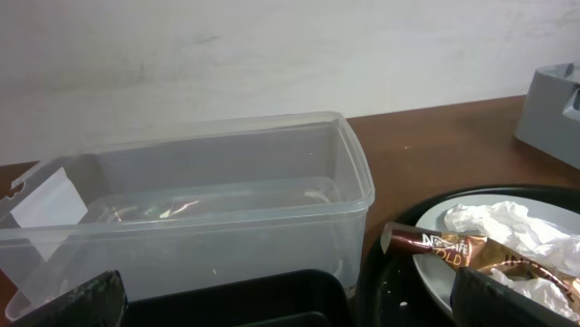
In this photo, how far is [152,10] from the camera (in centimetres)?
51.3

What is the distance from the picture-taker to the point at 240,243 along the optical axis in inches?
9.79

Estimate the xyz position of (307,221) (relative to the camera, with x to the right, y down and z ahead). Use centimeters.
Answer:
(1.2, 4.1, 23.5)

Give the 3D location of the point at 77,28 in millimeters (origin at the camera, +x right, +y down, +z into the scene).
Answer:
(-322, -204, 507)

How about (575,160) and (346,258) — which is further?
(575,160)

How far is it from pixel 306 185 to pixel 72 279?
265 mm

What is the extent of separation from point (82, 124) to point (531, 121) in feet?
2.376

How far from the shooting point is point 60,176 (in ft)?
1.177

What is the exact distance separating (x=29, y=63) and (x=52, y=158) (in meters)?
0.255

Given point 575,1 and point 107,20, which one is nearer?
point 107,20

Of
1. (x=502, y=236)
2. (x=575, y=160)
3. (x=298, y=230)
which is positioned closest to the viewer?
(x=298, y=230)

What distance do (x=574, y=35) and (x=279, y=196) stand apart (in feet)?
2.160

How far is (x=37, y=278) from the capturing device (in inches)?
10.86

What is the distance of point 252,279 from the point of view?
0.861 ft

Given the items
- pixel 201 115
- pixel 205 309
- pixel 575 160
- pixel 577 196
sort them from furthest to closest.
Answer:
pixel 201 115 > pixel 575 160 > pixel 577 196 > pixel 205 309

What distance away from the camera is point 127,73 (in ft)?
1.804

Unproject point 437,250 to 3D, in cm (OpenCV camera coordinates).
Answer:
(12.2, 7.2, 27.5)

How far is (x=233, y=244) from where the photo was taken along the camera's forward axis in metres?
0.249

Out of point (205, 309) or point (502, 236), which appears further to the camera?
point (502, 236)

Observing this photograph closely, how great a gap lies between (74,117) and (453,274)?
606 mm

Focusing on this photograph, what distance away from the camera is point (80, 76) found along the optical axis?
0.540m

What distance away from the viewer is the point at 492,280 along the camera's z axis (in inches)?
3.19

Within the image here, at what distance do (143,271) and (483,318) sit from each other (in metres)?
0.255
